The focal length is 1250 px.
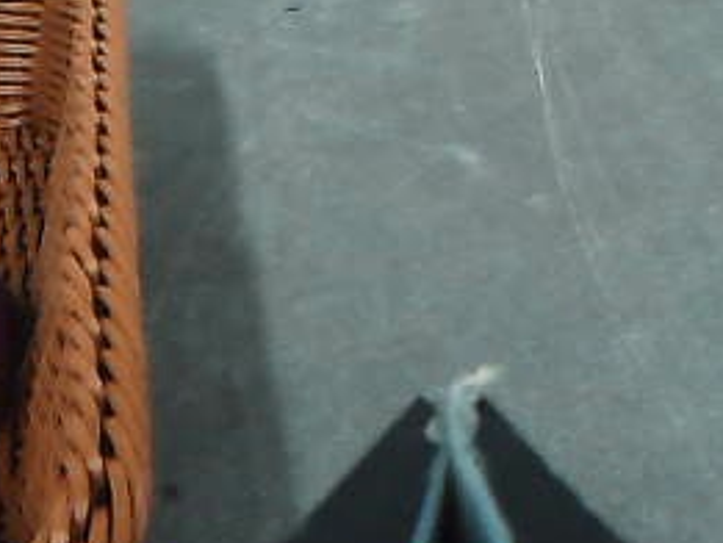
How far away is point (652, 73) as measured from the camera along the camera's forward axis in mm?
421

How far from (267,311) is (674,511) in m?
0.12

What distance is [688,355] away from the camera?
31.0 cm

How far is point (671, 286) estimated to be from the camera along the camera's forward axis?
0.33 meters

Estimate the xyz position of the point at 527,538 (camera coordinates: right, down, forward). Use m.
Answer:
(0.013, 0.020, 0.097)

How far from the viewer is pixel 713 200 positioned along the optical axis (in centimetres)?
36.0

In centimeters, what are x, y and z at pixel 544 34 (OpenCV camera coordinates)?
(6.7, -8.7, 45.1)

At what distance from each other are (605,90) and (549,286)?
0.11 metres

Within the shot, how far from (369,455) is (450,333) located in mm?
215

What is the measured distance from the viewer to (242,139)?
0.41 metres

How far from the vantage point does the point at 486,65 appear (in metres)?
0.44

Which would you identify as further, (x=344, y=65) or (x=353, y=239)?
(x=344, y=65)

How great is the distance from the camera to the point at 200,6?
499mm

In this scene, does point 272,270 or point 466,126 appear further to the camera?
point 466,126

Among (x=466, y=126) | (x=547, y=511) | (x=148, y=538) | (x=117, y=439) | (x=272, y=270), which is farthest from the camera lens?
(x=466, y=126)

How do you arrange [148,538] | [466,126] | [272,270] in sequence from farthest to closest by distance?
[466,126], [272,270], [148,538]

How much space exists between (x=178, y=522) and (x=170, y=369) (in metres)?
0.05

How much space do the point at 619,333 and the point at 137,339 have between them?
13.2cm

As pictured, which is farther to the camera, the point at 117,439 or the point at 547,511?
the point at 117,439

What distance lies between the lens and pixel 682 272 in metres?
0.34

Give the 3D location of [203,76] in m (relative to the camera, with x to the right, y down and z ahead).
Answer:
(-0.057, -0.070, 0.452)

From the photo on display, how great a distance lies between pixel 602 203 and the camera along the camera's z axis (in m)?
0.37

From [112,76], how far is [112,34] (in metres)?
0.02
